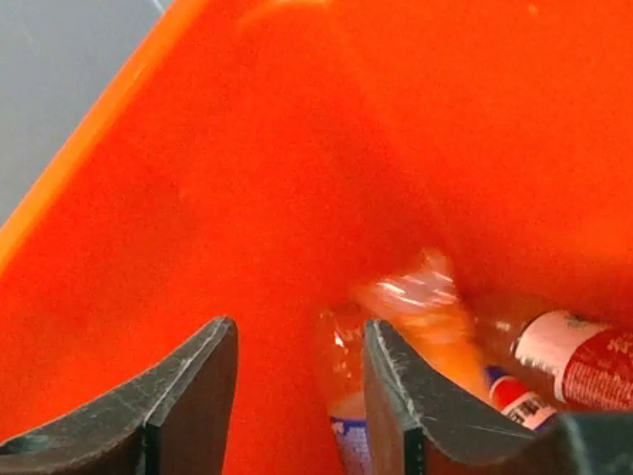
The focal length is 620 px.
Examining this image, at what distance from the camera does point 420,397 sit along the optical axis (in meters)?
0.091

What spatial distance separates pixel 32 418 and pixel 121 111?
5.33 inches

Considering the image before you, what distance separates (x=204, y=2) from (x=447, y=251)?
0.217 metres

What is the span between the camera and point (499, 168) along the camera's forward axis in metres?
0.296

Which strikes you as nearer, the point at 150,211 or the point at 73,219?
the point at 73,219

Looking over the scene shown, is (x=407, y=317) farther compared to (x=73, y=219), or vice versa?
(x=407, y=317)

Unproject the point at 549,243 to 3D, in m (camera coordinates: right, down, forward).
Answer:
(0.124, 0.003, 0.327)

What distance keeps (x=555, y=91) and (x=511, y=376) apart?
19.5cm

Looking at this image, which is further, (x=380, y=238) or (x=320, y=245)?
(x=380, y=238)

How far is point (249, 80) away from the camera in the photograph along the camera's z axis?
290 millimetres

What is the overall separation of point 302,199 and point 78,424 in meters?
0.259

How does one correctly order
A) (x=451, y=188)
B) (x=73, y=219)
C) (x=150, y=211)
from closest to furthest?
(x=73, y=219) < (x=150, y=211) < (x=451, y=188)

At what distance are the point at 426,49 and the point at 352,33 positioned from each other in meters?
0.037

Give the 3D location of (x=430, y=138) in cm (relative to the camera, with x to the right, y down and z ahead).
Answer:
(5.7, -4.9, 31.0)

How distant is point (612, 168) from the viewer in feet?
0.824

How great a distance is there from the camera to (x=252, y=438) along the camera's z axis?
1.147 feet

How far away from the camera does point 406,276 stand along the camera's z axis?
0.402 m

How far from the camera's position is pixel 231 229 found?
12.30 inches

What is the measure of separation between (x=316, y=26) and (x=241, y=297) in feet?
0.469

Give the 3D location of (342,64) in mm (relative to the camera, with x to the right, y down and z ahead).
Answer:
(12, -82, 294)

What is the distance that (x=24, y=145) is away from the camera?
0.741 metres

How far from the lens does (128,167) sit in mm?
265

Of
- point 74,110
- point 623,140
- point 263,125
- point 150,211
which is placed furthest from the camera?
point 74,110
